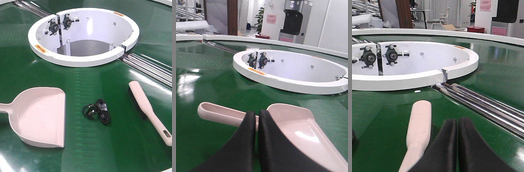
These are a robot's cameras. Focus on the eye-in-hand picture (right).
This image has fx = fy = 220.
Q: Figure out the distance from the fingertips to the broom seen at (419,126). Tell me briefly.
A: My estimate: 251 millimetres.
